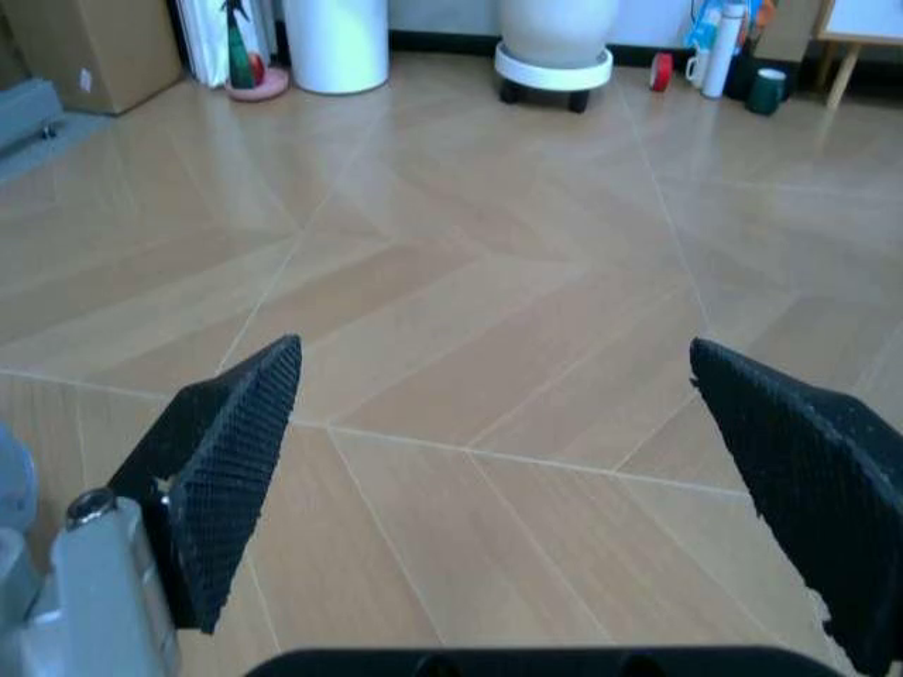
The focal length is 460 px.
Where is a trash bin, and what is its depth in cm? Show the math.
Location: (336, 35)
Edge pixels: (289, 47), (387, 47)
Span in pixels = 387 - 289 = 98 px
Real span: about 32.8 cm
Depth = focal length * real span / span in pixels = 460 * 32.8 / 98 = 154.0 cm
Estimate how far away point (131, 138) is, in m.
1.304
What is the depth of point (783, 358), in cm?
75.9
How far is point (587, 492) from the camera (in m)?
0.591
